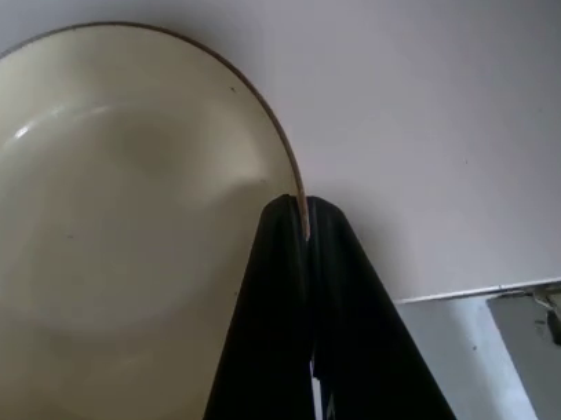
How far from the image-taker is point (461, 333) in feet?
1.711

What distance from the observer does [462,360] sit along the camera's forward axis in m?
0.515

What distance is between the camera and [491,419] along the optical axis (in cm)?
49.7

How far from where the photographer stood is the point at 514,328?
381mm

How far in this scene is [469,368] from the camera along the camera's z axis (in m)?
0.512
